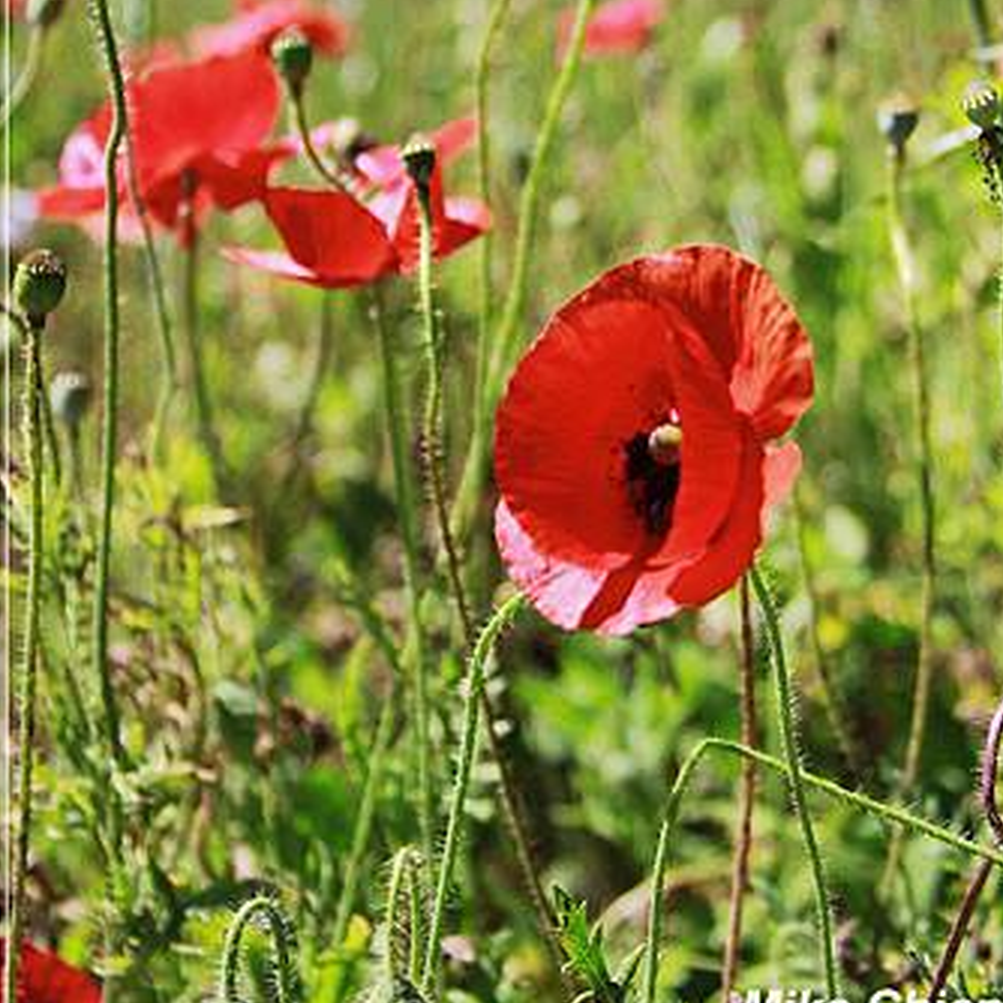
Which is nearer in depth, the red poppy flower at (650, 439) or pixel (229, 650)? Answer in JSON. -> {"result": "red poppy flower at (650, 439)"}
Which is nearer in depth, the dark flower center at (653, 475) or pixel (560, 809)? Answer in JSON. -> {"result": "dark flower center at (653, 475)"}
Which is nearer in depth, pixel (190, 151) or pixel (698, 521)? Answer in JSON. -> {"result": "pixel (698, 521)"}
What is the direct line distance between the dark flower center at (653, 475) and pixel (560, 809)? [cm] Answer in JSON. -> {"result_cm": 29.4}
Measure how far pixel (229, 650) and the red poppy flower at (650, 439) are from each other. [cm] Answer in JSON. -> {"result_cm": 20.9}
